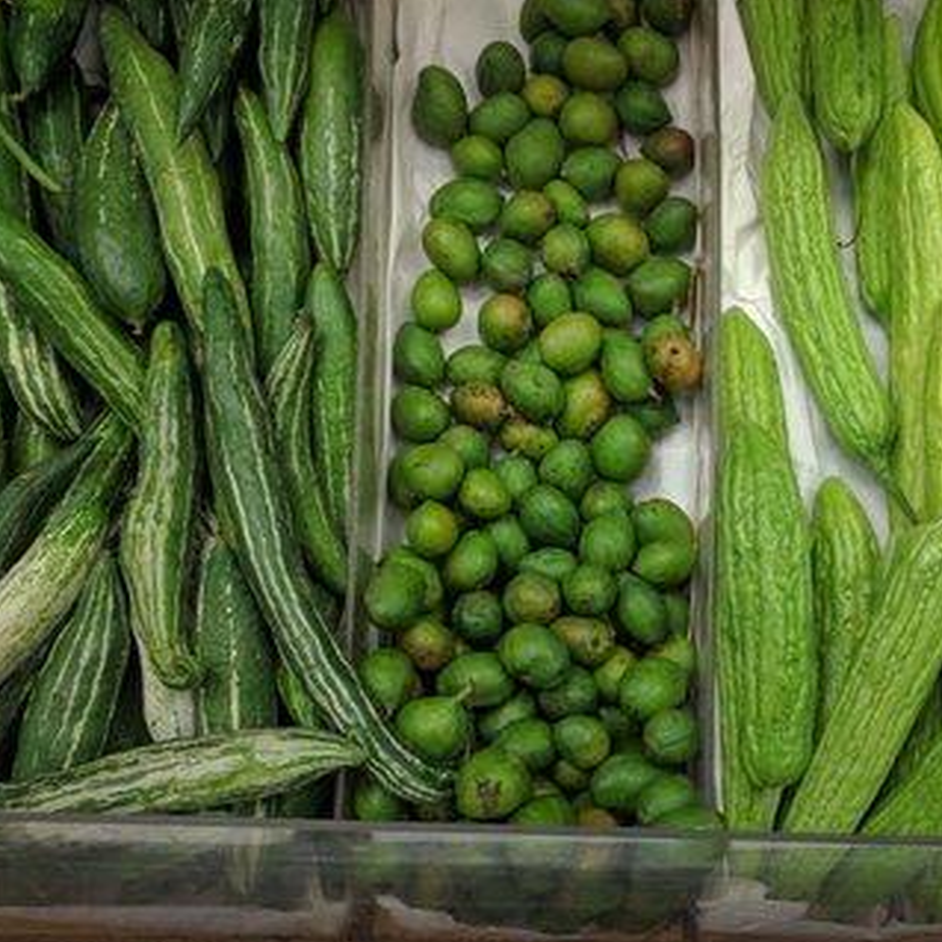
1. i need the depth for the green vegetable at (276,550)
105.8 centimetres.
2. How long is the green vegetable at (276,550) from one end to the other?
32.8 centimetres.
